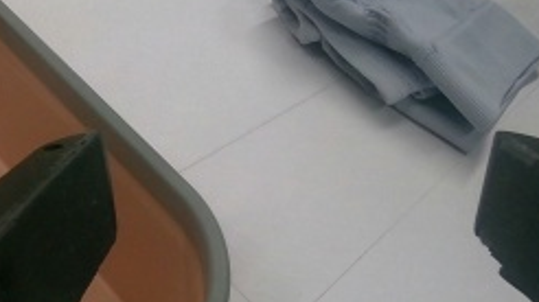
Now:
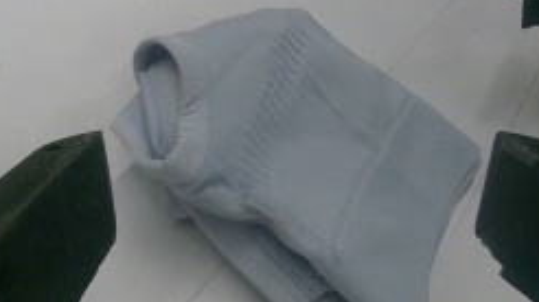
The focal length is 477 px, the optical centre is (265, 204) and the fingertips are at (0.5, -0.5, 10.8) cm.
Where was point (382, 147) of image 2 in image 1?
[466, 21]
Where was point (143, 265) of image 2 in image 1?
[278, 68]
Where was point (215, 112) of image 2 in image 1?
out of view
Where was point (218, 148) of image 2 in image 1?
out of view
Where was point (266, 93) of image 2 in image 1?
out of view
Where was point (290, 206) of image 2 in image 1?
[401, 15]
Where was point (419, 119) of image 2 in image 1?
[496, 15]
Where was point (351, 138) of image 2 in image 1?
[442, 11]
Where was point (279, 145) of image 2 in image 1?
out of view
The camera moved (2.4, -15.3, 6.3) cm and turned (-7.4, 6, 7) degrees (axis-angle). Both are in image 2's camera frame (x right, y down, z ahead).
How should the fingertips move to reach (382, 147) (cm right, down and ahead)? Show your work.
Same point in image 1: (466, 21)
Lens distortion: small
With the camera's turn undone = (466, 21) rotated by (7.4, -6, -7) degrees = (392, -67)
Shift in y = -67 - 147 = -214 px
Pixels from centre = -67 - 204 = -271 px
Depth = (focal length * move down - pixels from centre * move ahead) / shift = (477 * (-15.3) - (-271) * 6.3) / (-214) = (-7298.1 - (-1707.3)) / (-214) = -5590.8 / (-214) = 26.1 cm
Right of the camera = (x - centre x) * depth / focal length = (382 - 265) * 26.1 / 477 = 6.4 cm
Down from the camera = (y - centre y) * depth / focal length = (147 - 204) * 26.1 / 477 = -3.1 cm
Offset = (right, down, depth) - fingertips = (6.4, -3.1, 26.1) - (0.5, -0.5, 10.8) = (5.9, -2.6, 15.3) cm
Would the fingertips close on that exact spot? no
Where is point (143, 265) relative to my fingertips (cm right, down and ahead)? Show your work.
Same point in image 1: (278, 68)
Lens distortion: small
With the camera's turn undone = (278, 68) rotated by (7.4, -6, -7) degrees = (206, 0)
Shift in y = 0 - 265 = -265 px
Pixels from centre = 0 - 204 = -204 px
Depth = (focal length * move down - pixels from centre * move ahead) / shift = (477 * (-15.3) - (-204) * 6.3) / (-265) = (-7298.1 - (-1285.2)) / (-265) = -6012.9 / (-265) = 22.7 cm
Right of the camera = (x - centre x) * depth / focal length = (143 - 265) * 22.7 / 477 = -5.8 cm
Down from the camera = (y - centre y) * depth / focal length = (265 - 204) * 22.7 / 477 = 2.9 cm
Offset = (right, down, depth) - fingertips = (-5.8, 2.9, 22.7) - (0.5, -0.5, 10.8) = (-6.3, 3.4, 11.9) cm
Would the fingertips close on that exact spot? no
